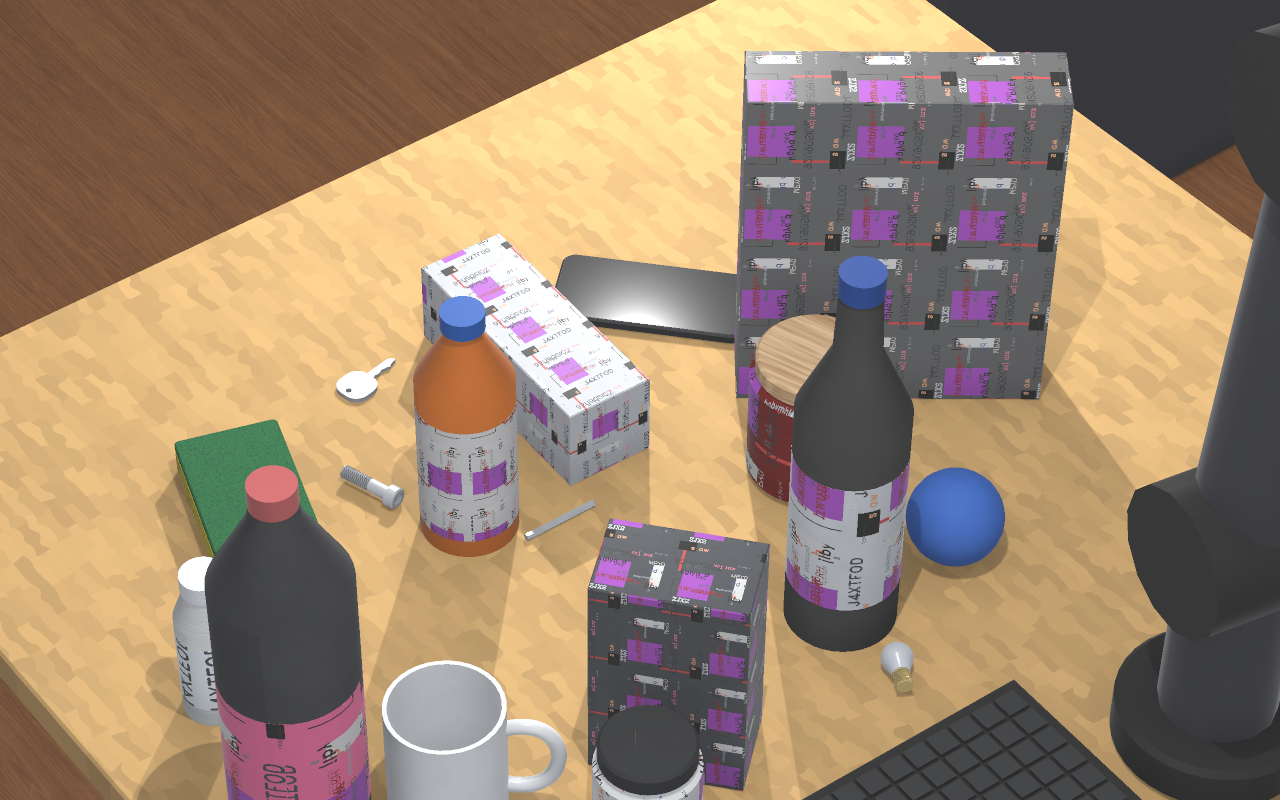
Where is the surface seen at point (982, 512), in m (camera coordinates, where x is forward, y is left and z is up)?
(2.332, -0.228, -0.075)

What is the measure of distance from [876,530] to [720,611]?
167 millimetres

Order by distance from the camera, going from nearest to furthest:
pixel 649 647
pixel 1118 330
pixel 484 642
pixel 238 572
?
pixel 238 572, pixel 649 647, pixel 484 642, pixel 1118 330

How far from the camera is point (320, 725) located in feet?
6.796

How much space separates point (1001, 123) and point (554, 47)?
72.73 inches

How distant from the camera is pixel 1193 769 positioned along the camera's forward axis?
2202 mm

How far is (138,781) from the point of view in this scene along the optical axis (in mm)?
2232

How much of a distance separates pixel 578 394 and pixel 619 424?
0.041m

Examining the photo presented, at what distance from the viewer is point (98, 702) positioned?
228.0 cm

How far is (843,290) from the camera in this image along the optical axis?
2.136 m

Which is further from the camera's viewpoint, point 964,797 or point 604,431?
point 604,431

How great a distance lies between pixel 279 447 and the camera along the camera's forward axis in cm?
241.3

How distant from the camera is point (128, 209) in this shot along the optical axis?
3.903m

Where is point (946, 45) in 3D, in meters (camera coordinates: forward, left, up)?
(2.790, -0.244, 0.282)

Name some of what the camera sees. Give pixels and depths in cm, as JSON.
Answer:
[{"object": "mug", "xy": [461, 725], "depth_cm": 222.0}, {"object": "bottle", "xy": [466, 436], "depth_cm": 229.9}]

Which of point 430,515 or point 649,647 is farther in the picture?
point 430,515

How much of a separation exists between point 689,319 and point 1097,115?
134.6 centimetres

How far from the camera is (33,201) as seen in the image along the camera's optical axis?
3.912 m
